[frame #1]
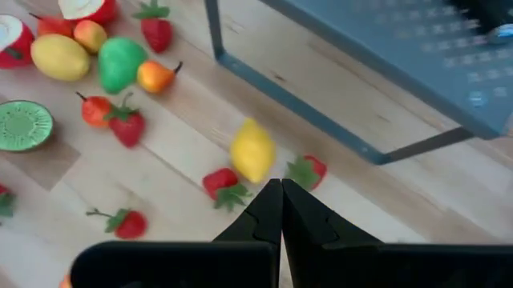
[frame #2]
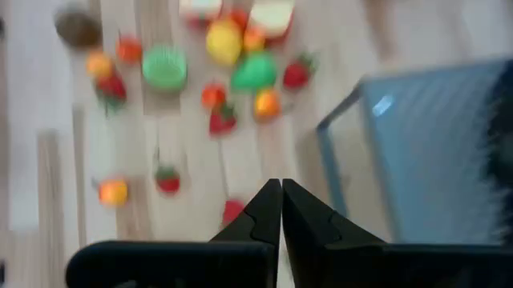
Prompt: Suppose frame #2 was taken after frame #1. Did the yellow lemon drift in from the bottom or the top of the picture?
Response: the bottom

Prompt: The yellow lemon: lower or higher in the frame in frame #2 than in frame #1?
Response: higher

